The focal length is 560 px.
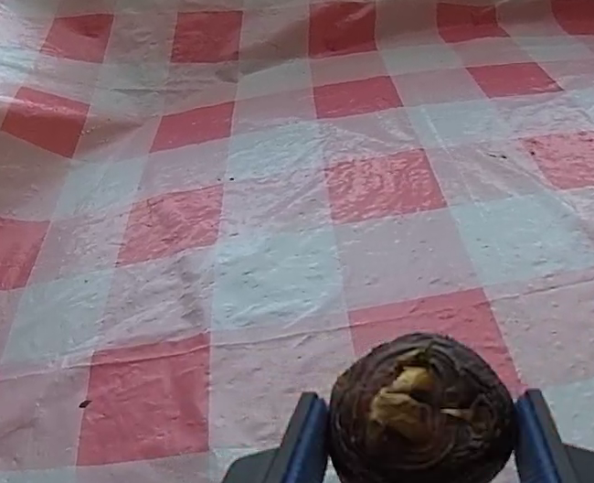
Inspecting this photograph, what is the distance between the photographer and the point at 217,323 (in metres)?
0.235

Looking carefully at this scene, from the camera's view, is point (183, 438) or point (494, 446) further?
point (183, 438)

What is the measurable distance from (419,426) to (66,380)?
177 millimetres

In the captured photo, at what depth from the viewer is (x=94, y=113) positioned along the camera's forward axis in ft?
1.259

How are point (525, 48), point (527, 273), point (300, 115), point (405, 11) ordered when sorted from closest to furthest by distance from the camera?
1. point (527, 273)
2. point (300, 115)
3. point (525, 48)
4. point (405, 11)

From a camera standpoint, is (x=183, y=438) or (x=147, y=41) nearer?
(x=183, y=438)

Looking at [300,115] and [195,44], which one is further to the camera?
[195,44]

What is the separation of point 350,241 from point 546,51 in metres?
0.271

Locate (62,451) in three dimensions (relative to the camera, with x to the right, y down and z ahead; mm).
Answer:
(-97, 79, 199)

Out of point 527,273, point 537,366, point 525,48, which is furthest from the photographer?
point 525,48

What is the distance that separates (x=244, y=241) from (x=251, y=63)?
0.217m

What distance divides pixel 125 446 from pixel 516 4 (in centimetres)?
46.6

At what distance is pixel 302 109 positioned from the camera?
1.223 feet

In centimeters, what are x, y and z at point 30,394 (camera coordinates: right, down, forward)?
(-12.1, 6.4, 22.4)

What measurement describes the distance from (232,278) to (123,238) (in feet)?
0.262

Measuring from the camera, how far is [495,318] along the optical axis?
0.209 m

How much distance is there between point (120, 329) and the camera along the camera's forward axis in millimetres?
244

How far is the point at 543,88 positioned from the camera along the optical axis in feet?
1.154

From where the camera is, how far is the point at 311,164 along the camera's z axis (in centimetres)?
31.8

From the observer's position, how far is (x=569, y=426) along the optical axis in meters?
0.166

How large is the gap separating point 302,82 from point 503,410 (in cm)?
34.1

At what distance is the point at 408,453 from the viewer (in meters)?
0.102

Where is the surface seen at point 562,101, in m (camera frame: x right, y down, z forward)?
(0.171, -0.095, 0.334)
